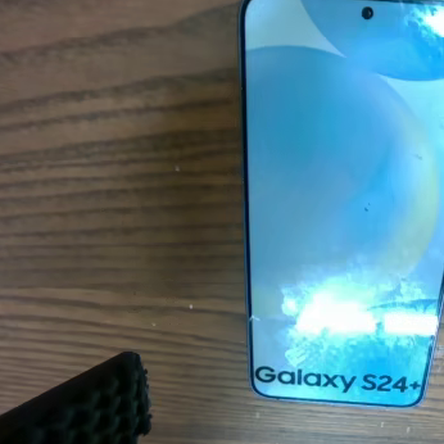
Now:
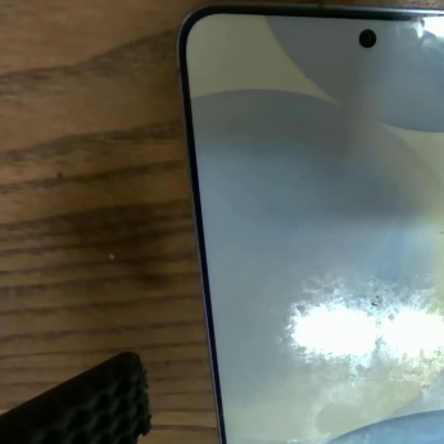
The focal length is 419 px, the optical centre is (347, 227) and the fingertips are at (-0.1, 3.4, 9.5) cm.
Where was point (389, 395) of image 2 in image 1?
[376, 286]
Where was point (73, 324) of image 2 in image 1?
[144, 221]
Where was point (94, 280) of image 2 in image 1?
[163, 187]
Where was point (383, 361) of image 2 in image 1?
[372, 257]
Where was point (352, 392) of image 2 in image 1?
[349, 282]
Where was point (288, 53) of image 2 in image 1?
[314, 21]
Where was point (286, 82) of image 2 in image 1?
[311, 41]
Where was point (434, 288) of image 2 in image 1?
[411, 199]
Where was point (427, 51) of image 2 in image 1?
[407, 24]
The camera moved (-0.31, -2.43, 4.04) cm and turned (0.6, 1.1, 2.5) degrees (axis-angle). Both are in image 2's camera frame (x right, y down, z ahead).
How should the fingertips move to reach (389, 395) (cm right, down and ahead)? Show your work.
Same point in image 1: (376, 286)
Lens distortion: small
Corrected for the turn = (376, 286) rotated by (-0.6, -1.1, -2.5) degrees = (371, 289)
Parallax in y = 289 - 395 = -106 px
Pixels from centre = 289 - 227 = 62 px
Depth = (focal length × move down - pixels from centre × move ahead) / parallax = (419 × (-2.43) - 62 × 4.04) / (-106) = (-1018.17 - 250.48) / (-106) = -1268.65 / (-106) = 12.0 cm
Right of the camera = (x - centre x) × depth / focal length = (389 - 347) × 12.0 / 419 = 1.2 cm
Down from the camera = (y - centre y) × depth / focal length = (395 - 227) × 12.0 / 419 = 4.8 cm
Offset = (right, down, depth) - fingertips = (1.2, 4.8, 12.0) - (-0.1, 3.4, 9.5) = (1.3, 1.4, 2.5) cm
If I closed now, would that point be between the fingertips? no
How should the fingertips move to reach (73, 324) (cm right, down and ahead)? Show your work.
Same point in image 1: (144, 221)
Lens distortion: small
Corrected for the turn = (144, 221) rotated by (-0.6, -1.1, -2.5) degrees = (134, 234)
Parallax in y = 234 - 324 = -90 px
Pixels from centre = 234 - 227 = 7 px
Depth = (focal length × move down - pixels from centre × move ahead) / parallax = (419 × (-2.43) - 7 × 4.04) / (-90) = (-1018.17 - 28.28) / (-90) = -1046.45 / (-90) = 11.6 cm
Right of the camera = (x - centre x) × depth / focal length = (73 - 347) × 11.6 / 419 = -7.6 cm
Down from the camera = (y - centre y) × depth / focal length = (324 - 227) × 11.6 / 419 = 2.7 cm
Offset = (right, down, depth) - fingertips = (-7.6, 2.7, 11.6) - (-0.1, 3.4, 9.5) = (-7.5, -0.7, 2.1) cm
If I closed now, would that point be between the fingertips? no
